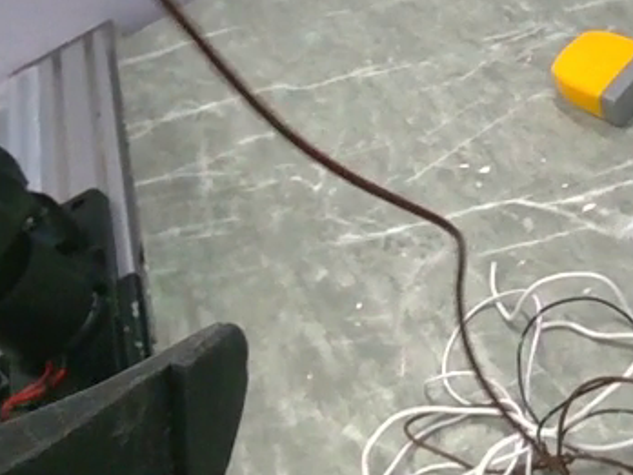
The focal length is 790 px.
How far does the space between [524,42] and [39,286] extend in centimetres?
30.8

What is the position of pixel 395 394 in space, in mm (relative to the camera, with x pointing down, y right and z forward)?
(76, 39, 381)

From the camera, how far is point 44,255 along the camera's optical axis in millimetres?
460

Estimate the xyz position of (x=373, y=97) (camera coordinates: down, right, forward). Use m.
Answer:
(-0.089, 0.038, 0.506)

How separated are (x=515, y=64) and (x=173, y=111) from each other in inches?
9.95

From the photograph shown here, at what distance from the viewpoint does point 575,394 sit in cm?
33.6

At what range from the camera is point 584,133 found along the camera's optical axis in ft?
1.357

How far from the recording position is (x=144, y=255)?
521 mm

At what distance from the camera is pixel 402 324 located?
0.401 metres

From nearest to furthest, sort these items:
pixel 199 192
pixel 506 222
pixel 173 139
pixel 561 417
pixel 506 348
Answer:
pixel 561 417, pixel 506 348, pixel 506 222, pixel 199 192, pixel 173 139

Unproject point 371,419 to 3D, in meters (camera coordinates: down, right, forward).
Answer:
(0.087, 0.028, 0.380)

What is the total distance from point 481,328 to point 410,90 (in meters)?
0.181

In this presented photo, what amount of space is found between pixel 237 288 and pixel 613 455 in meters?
0.236

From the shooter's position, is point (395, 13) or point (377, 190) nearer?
point (377, 190)

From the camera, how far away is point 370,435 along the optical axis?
0.375m

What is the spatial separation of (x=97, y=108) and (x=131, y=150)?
0.066 meters

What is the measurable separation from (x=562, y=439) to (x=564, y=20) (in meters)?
0.265

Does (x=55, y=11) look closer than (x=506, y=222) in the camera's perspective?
No

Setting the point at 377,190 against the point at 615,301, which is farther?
the point at 377,190

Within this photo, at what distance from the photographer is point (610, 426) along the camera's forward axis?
321 millimetres

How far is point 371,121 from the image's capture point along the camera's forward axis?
495 mm

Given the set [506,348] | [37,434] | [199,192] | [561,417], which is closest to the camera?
[37,434]

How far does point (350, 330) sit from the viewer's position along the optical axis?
0.414 meters
